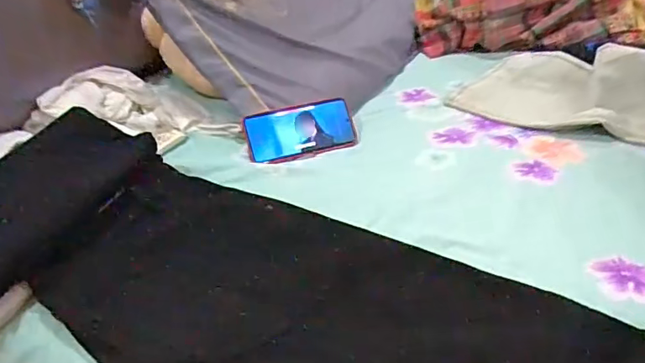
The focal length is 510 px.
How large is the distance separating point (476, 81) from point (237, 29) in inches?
16.12

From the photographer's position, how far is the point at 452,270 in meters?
0.521

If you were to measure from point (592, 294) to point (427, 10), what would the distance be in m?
0.685

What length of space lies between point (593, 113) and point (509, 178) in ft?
0.628

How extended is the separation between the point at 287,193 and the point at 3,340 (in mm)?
327

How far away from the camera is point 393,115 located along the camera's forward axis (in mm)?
800

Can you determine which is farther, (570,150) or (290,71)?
(290,71)

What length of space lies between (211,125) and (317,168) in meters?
0.205

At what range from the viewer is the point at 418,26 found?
3.290ft

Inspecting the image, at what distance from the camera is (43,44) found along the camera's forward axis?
753 millimetres

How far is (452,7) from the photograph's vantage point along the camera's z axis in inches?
37.78

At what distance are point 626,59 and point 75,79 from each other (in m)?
0.821

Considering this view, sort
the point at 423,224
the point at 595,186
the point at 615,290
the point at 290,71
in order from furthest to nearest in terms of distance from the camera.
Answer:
1. the point at 290,71
2. the point at 595,186
3. the point at 423,224
4. the point at 615,290

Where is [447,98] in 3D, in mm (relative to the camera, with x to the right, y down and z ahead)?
(203, -135, 836)

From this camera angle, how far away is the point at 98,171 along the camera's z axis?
1.933 feet

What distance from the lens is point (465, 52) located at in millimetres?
971

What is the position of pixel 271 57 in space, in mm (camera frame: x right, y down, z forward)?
(-77, -187, 775)

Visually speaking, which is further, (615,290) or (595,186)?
(595,186)

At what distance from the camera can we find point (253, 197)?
0.599 metres

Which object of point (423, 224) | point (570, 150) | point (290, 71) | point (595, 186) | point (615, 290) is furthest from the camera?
point (290, 71)

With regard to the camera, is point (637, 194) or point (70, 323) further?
point (637, 194)

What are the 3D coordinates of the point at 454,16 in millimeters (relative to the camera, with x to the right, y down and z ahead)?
(245, -306, 950)

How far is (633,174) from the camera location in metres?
0.650
